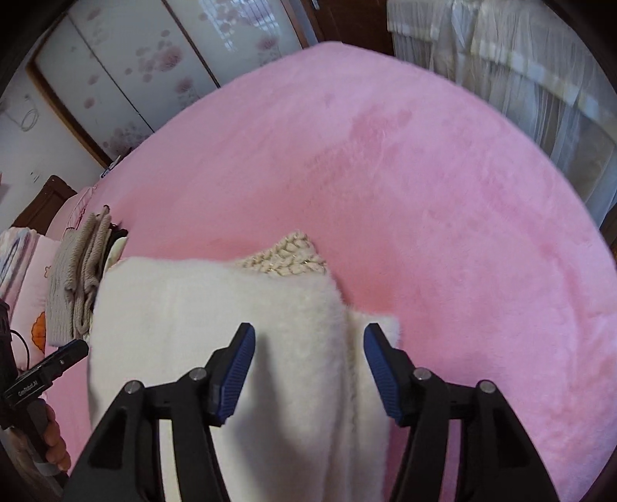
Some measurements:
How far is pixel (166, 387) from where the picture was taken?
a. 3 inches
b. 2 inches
a. 3 inches

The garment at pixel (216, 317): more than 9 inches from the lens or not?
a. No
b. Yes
a. No

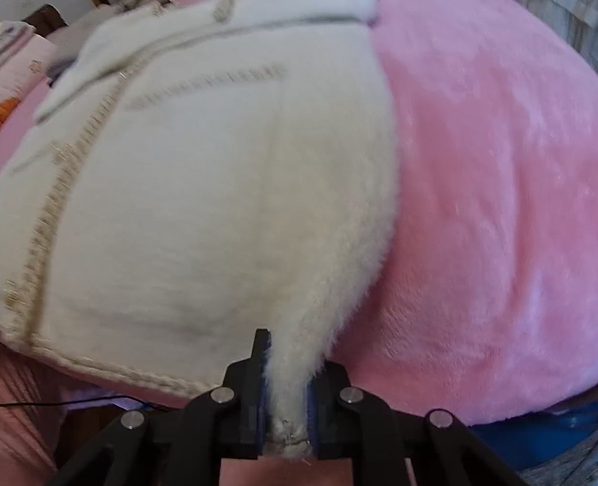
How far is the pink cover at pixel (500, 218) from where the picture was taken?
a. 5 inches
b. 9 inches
a. 5 inches

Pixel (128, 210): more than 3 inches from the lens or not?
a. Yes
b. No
a. Yes

